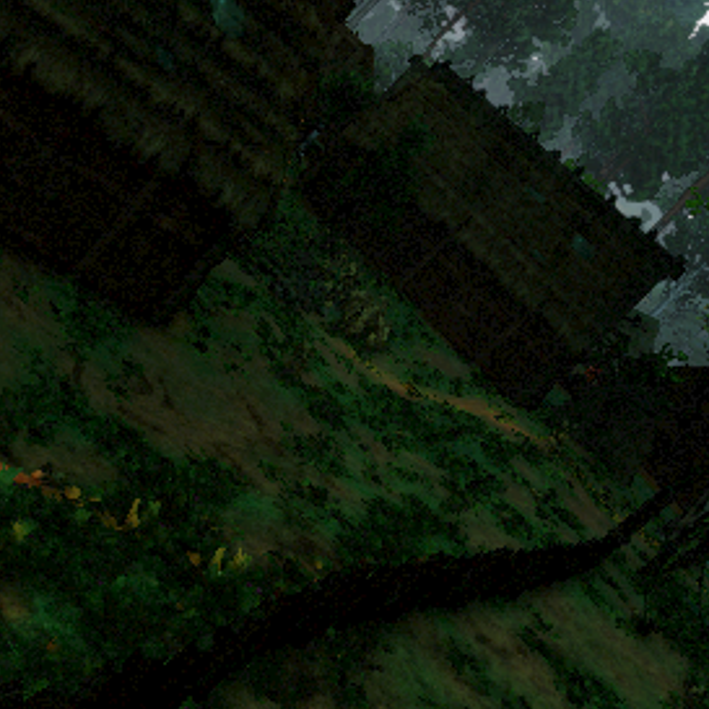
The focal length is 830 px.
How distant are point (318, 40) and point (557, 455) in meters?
14.7

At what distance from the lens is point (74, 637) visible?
22.7ft

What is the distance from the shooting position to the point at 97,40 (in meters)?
13.5

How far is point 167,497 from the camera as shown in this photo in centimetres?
1165

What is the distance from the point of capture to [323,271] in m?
30.1

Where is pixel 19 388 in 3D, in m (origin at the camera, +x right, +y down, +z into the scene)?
(-5.06, 0.49, 12.30)

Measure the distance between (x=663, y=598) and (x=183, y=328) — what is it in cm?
1300

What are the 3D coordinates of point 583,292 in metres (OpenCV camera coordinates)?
(8.22, -2.64, 32.77)

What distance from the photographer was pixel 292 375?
19985 millimetres

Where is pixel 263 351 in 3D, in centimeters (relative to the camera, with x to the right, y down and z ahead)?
(-218, -17, 1955)

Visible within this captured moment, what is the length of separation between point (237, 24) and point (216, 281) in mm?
8170

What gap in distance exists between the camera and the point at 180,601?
8.96 meters

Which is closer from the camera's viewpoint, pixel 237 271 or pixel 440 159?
pixel 237 271

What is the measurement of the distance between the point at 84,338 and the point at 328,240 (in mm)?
18235

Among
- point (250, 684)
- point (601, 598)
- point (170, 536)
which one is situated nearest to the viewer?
point (250, 684)

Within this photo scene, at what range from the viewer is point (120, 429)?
13171 mm

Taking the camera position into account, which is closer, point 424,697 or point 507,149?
point 424,697

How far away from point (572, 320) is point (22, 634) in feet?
91.2

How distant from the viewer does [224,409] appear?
54.4 feet

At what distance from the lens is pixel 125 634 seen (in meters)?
7.59

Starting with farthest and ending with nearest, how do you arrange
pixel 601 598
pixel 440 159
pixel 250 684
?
pixel 440 159
pixel 601 598
pixel 250 684

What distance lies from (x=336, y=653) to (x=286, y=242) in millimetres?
22190

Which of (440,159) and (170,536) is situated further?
(440,159)
